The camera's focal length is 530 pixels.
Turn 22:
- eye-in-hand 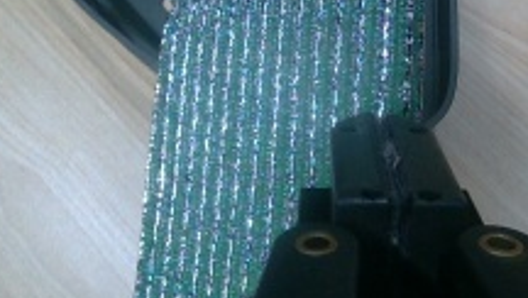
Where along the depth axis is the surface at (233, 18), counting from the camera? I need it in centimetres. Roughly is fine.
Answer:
~17 cm
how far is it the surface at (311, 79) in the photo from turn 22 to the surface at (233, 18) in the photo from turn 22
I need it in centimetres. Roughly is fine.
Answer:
~4 cm
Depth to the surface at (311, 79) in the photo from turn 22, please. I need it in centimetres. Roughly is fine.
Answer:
~14 cm
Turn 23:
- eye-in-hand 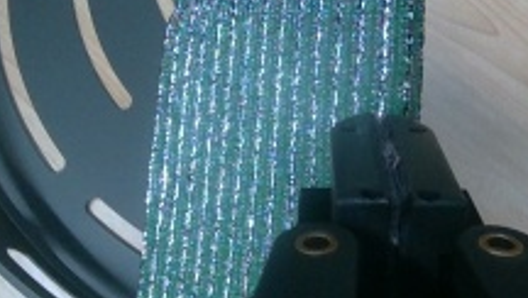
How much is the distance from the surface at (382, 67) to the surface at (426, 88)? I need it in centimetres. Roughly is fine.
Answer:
~12 cm
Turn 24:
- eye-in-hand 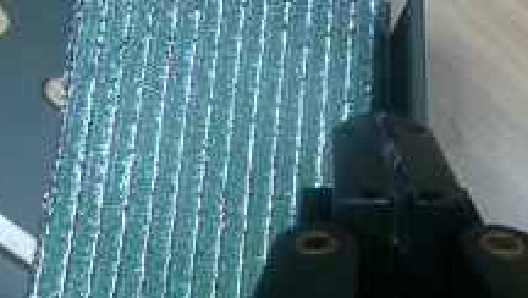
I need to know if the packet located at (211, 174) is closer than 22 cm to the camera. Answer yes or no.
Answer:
Yes
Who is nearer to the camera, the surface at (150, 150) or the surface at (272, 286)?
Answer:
The surface at (272, 286)
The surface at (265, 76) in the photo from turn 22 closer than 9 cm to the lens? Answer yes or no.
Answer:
No
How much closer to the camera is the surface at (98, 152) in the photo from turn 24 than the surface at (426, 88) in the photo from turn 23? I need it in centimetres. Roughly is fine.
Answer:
10 cm
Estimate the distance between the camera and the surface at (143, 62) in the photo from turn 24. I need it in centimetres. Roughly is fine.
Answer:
~13 cm
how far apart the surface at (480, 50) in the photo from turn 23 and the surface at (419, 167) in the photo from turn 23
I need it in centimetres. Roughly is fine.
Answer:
~17 cm
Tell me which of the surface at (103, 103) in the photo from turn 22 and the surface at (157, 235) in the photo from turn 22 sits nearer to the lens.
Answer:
The surface at (157, 235) in the photo from turn 22
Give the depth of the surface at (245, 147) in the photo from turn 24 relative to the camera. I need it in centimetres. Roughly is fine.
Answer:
~13 cm
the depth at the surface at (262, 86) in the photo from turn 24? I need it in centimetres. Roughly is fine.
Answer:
~13 cm
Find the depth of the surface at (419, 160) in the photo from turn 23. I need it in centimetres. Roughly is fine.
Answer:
~9 cm
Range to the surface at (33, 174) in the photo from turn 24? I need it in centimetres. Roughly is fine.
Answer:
~16 cm
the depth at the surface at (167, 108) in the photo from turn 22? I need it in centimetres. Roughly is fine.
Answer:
~18 cm
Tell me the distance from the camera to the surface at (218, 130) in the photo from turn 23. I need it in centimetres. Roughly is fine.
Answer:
~17 cm
